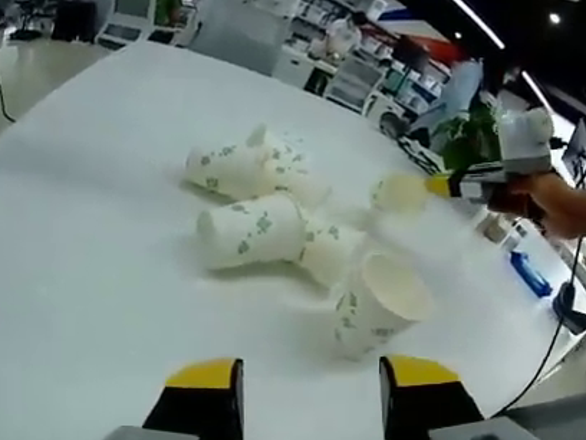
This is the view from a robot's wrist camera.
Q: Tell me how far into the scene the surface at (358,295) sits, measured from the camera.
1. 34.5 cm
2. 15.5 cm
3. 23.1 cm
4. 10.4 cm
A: 3
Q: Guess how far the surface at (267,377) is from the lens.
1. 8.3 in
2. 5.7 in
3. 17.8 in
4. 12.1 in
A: 1
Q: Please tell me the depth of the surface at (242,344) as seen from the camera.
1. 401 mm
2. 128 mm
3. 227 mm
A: 3
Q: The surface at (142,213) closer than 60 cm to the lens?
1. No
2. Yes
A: 2
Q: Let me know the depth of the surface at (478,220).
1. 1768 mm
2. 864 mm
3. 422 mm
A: 2
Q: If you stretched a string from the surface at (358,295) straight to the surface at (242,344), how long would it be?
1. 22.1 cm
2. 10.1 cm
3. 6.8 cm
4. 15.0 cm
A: 2
